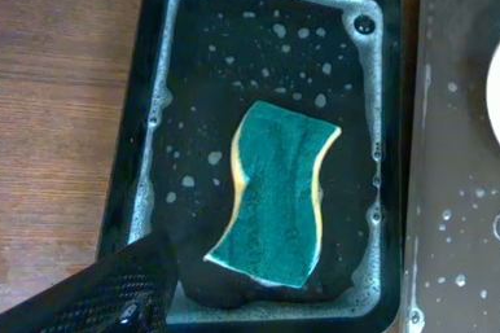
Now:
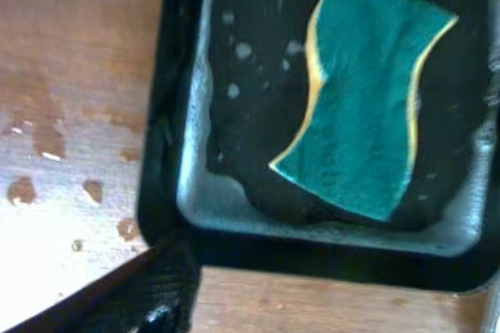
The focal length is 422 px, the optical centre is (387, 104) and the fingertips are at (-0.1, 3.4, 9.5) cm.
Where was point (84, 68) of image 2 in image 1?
[35, 197]
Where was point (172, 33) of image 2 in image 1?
[124, 157]
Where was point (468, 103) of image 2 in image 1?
[358, 187]
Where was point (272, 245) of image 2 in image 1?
[207, 330]
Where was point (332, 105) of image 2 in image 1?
[253, 201]
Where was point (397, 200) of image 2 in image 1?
[311, 268]
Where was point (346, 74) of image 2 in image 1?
[263, 176]
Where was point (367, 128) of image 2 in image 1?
[282, 215]
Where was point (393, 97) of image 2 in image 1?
[299, 189]
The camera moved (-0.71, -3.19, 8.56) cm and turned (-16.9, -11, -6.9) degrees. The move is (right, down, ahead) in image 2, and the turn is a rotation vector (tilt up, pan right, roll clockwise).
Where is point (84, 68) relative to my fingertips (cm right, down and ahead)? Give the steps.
In image 1: (35, 197)
Lens distortion: small
Corrected for the turn = (35, 197) rotated by (16.9, 11, 6.9) degrees = (156, 34)
Disparity in x = 156 - 84 = 72 px
Pixels from centre = 156 - 387 = -231 px
Depth = (focal length * move right - pixels from centre * move ahead) / disparity = (422 * (-0.71) - (-231) * 8.56) / 72 = (-299.62 - (-1977.36)) / 72 = 1677.74 / 72 = 23.3 cm
Right of the camera: about -17.0 cm
Down from the camera: about -2.0 cm
From the fingertips = (right, down, depth) - fingertips = (-17.0, -2.0, 23.3) - (-0.1, 3.4, 9.5) = (-16.9, -5.4, 13.8) cm
Would closing now pinch that exact spot? no
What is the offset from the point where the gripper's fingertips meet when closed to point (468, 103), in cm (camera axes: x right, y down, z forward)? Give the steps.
In image 1: (358, 187)
Lens distortion: small
Corrected for the turn = (358, 187) rotated by (16.9, 11, 6.9) degrees = (437, 62)
Disparity in y = 62 - 103 = -41 px
Pixels from centre = 62 - 104 = -42 px
Depth = (focal length * move down - pixels from centre * move ahead) / disparity = (422 * (-3.19) - (-42) * 8.56) / (-41) = (-1346.18 - (-359.52)) / (-41) = -986.66 / (-41) = 24.1 cm
Right of the camera = (x - centre x) * depth / focal length = (468 - 387) * 24.1 / 422 = 4.6 cm
Down from the camera = (y - centre y) * depth / focal length = (103 - 104) * 24.1 / 422 = -0.1 cm
From the fingertips = (right, down, depth) - fingertips = (4.6, -0.1, 24.1) - (-0.1, 3.4, 9.5) = (4.7, -3.5, 14.6) cm
Would closing now pinch that exact spot? no
